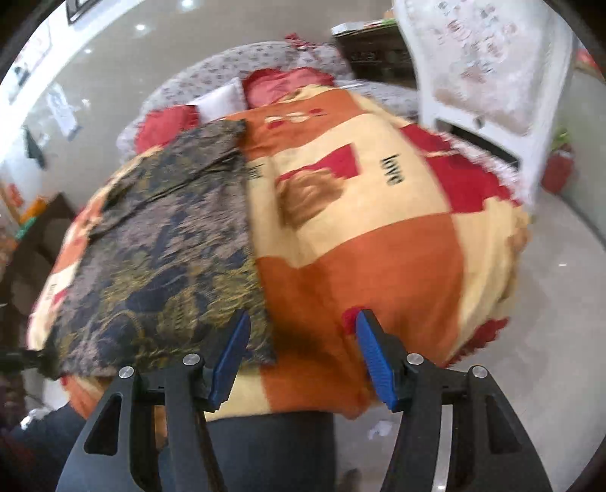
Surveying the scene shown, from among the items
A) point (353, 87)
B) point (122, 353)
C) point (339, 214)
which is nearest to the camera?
point (122, 353)

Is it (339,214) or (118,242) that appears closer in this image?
(339,214)

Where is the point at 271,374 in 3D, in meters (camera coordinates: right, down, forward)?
(-0.025, 0.097, 0.168)

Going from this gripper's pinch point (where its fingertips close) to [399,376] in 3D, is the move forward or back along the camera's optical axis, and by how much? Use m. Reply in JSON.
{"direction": "back", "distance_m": 0.065}

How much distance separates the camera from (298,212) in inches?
11.98

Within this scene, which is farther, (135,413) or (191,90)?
(191,90)

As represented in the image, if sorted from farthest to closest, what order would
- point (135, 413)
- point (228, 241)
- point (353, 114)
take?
point (353, 114)
point (228, 241)
point (135, 413)

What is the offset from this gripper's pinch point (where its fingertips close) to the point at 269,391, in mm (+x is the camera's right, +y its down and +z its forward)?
(-28, 72, 31)

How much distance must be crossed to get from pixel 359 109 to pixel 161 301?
551mm

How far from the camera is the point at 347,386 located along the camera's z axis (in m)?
0.180

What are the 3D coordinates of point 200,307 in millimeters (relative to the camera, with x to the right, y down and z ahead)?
(-85, 45, 176)

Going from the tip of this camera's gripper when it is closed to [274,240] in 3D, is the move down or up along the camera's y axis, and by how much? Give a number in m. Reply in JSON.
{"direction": "up", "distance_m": 0.051}

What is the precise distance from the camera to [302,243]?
280 mm

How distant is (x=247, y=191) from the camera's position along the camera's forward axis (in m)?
0.306

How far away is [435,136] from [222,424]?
54.4 centimetres

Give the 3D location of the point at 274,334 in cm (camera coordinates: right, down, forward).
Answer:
(-2.3, 6.6, 18.2)

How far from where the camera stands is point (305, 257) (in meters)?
0.269

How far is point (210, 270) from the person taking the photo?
0.203 meters

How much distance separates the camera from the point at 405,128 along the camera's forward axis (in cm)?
37.6

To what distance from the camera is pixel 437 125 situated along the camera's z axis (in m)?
0.471

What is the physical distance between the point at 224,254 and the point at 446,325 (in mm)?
222

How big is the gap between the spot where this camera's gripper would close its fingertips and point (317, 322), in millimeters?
78

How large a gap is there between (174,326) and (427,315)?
21.8 centimetres

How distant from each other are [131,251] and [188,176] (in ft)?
0.586

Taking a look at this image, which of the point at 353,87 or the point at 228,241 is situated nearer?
the point at 228,241

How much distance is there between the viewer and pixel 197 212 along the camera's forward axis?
0.285 meters

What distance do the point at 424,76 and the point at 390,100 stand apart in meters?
0.189
